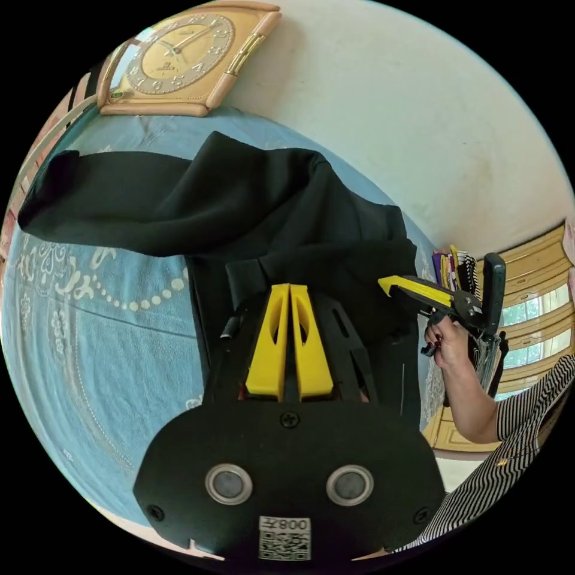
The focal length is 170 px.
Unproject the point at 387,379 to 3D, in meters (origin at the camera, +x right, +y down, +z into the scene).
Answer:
(0.262, 0.236, 0.382)

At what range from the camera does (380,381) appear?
0.370 m

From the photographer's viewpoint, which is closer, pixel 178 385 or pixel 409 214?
pixel 178 385

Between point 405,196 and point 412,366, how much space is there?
72.5 centimetres

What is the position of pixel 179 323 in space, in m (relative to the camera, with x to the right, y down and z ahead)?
(-0.149, 0.042, 0.196)

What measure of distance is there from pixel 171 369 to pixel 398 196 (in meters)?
0.962

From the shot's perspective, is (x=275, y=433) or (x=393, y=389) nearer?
(x=275, y=433)

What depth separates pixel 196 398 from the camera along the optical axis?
0.604 feet

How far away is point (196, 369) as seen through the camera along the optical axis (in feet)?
0.634

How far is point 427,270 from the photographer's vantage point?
28.78 inches

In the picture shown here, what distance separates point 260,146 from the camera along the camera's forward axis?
0.339 m

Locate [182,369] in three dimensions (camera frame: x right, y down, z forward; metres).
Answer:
(-0.144, 0.102, 0.185)

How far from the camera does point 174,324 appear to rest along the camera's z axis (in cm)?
19.2

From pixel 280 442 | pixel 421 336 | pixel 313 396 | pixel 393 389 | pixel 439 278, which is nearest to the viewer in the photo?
pixel 280 442

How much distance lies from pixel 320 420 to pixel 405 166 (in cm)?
80.2

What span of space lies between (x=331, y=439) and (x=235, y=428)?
32 millimetres

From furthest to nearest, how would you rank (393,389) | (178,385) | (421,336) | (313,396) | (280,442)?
(421,336)
(393,389)
(178,385)
(313,396)
(280,442)

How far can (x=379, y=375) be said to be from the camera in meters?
0.371

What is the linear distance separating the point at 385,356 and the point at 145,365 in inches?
19.62

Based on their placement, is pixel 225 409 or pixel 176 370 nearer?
pixel 225 409

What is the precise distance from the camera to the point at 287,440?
0.136 feet

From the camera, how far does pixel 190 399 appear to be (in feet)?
0.589

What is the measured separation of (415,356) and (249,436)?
610 millimetres
